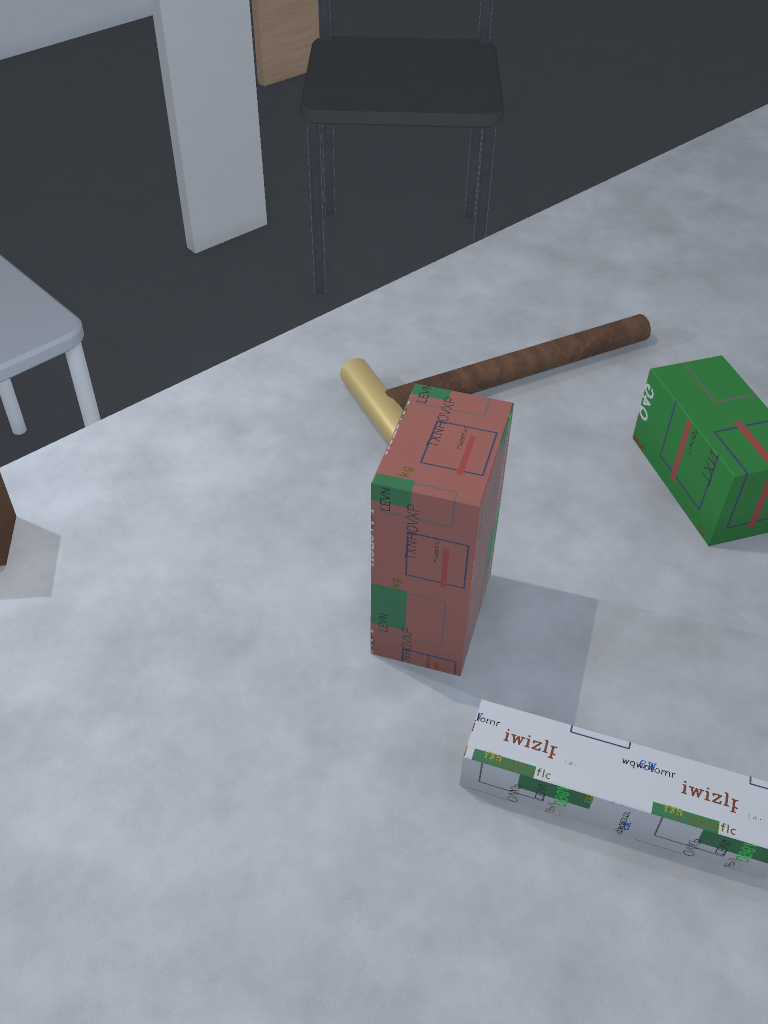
What's the camera depth reading for the hammer near 489,371? No need to be exact.
Answer: 87 cm
Between the hammer near 489,371 and the box near 436,525, what's the distance? No need to be exact.
Answer: 33 cm
Tell me if the box near 436,525 is nearer to the camera than 100 cm.
Answer: yes
which is deeper the spot at 92,219 or the spot at 584,55
Answer: the spot at 584,55
I'd like the distance from the camera to the spot at 598,824. No need to be exact.
Answer: 59 cm
Do you think the spot at 580,419 or the spot at 484,225 is closer to the camera?
Answer: the spot at 580,419
distance camera the spot at 321,362
No need to be exact.
Answer: 91 cm
